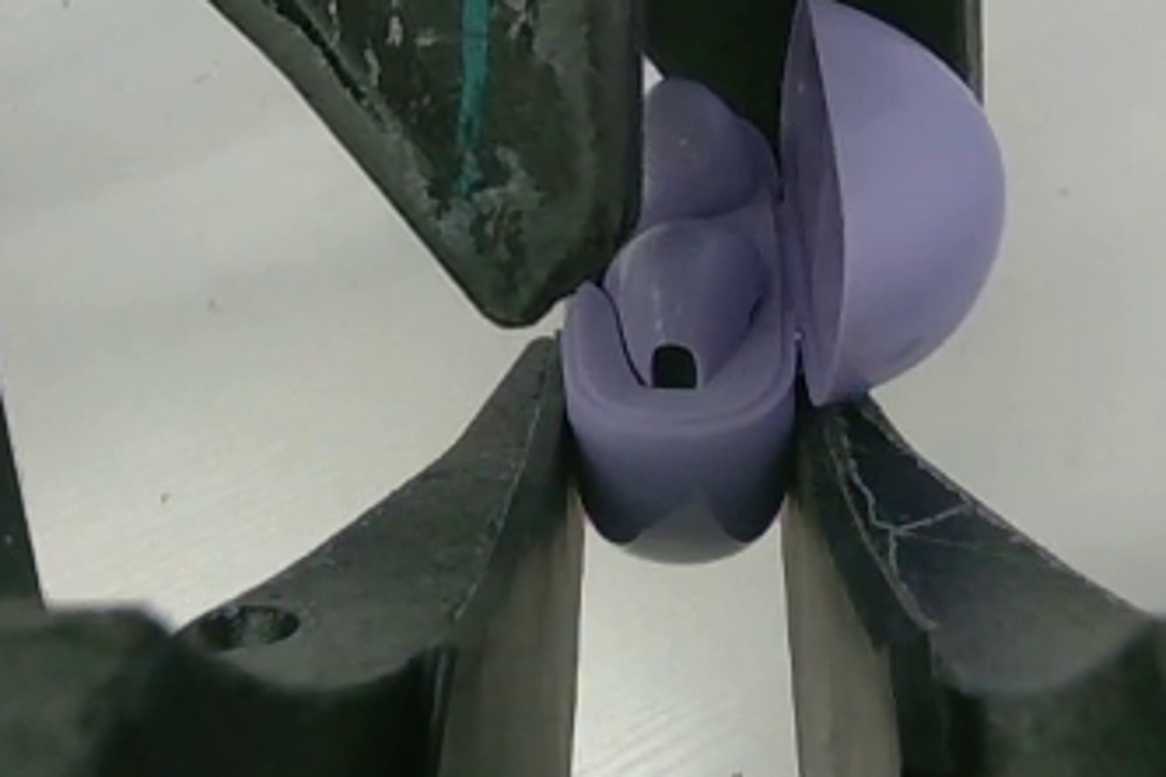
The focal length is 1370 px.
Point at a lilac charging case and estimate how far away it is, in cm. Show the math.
Pixel: (821, 274)
Endpoints: (578, 447), (942, 63)
Size in the image = sqrt((942 - 578)^2 + (447 - 63)^2) = 529 px
Real size ≈ 4.6 cm
Distance from the camera = focal length * real size / size in the image = 1370 * 4.6 / 529 = 11.9 cm
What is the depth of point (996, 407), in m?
0.335
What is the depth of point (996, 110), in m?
0.396
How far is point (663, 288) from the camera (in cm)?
11.6
